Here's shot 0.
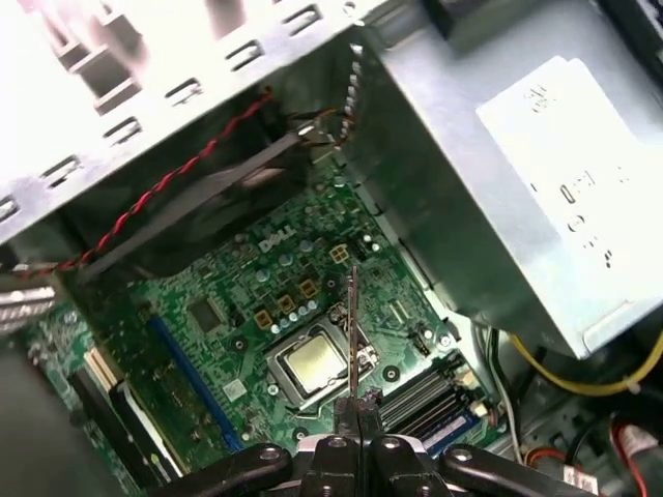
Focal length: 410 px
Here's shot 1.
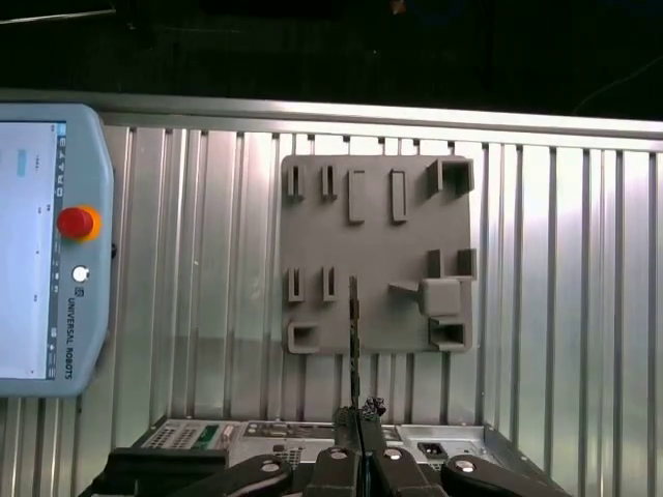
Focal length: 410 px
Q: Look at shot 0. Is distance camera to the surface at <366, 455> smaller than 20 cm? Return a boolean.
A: true
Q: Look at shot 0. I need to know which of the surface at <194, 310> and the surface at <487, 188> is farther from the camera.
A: the surface at <194, 310>
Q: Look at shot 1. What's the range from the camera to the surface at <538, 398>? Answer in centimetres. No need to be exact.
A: 46 cm
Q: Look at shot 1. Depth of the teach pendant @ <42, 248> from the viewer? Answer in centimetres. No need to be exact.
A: 41 cm
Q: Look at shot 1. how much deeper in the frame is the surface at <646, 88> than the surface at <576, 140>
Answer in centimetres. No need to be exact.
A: 85 cm
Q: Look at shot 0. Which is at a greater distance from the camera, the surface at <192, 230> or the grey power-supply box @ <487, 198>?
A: the surface at <192, 230>
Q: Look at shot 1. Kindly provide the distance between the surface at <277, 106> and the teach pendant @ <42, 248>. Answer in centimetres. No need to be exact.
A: 28 cm
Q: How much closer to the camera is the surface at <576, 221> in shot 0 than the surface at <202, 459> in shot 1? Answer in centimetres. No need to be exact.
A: 16 cm
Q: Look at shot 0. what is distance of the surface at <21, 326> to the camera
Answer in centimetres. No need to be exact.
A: 27 cm
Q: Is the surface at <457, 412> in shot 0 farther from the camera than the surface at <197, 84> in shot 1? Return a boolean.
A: false
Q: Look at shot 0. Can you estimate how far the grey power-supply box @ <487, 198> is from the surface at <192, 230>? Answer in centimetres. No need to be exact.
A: 12 cm
